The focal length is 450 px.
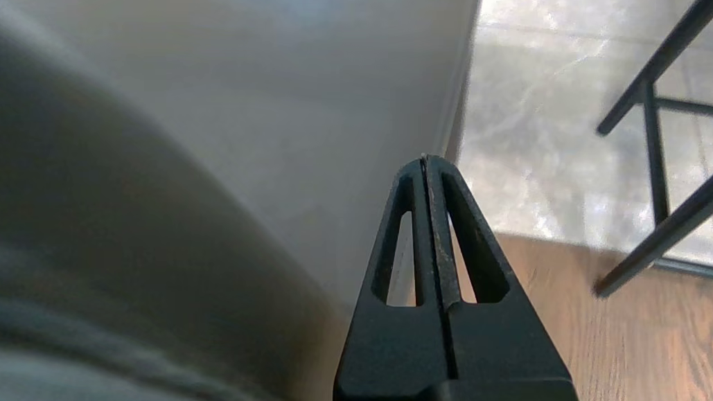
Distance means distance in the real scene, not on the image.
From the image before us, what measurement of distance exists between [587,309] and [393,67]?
67.7cm

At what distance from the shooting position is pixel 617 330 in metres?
0.747

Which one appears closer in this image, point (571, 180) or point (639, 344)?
point (639, 344)

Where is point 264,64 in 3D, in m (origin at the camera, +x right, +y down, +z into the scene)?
(-0.061, -0.091, 0.303)

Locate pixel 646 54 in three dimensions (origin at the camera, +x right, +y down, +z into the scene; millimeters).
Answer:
(726, -366, 1056)

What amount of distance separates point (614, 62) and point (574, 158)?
0.331 meters

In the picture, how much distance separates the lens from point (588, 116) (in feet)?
3.217

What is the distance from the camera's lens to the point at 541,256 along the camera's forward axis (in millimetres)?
828

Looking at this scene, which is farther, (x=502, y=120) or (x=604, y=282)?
(x=502, y=120)

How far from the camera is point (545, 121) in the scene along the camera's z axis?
98.8 centimetres

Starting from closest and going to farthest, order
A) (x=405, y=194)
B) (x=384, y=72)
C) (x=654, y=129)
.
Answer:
(x=405, y=194), (x=384, y=72), (x=654, y=129)

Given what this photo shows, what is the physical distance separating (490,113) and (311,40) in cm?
79.4

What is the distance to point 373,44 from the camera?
0.987 ft

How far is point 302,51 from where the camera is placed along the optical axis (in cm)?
30.4

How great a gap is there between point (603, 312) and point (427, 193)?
801mm

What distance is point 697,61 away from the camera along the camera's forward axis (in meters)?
1.041

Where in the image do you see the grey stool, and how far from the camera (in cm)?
[235,95], 30.6 cm

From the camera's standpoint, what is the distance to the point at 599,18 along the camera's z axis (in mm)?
1139
